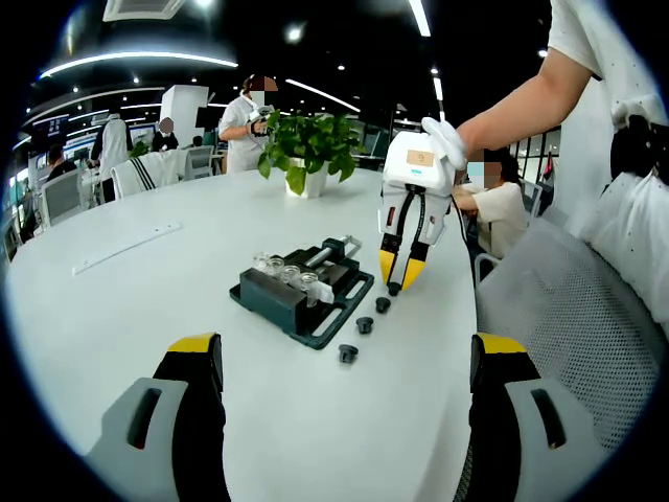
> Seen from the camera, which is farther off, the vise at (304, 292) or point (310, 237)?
point (310, 237)
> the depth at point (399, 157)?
about 19.8 centimetres
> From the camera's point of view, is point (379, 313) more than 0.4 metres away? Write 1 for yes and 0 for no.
0
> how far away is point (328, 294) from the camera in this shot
about 21.9 centimetres
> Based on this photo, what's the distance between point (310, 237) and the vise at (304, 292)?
about 23.4 centimetres
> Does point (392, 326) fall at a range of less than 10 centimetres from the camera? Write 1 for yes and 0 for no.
0
